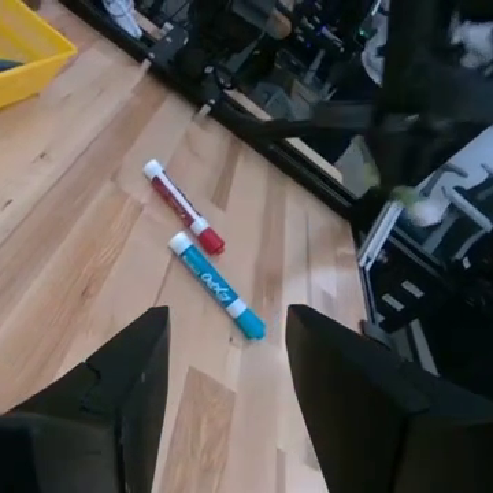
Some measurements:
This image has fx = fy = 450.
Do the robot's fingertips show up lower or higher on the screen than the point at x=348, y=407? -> The robot's fingertips are higher in the image.
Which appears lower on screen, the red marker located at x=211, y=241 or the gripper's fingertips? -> The gripper's fingertips are lower in the picture.
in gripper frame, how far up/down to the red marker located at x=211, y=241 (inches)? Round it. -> The gripper should go 4 in down.
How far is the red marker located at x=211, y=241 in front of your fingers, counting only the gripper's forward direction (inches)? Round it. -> It's 13 in.
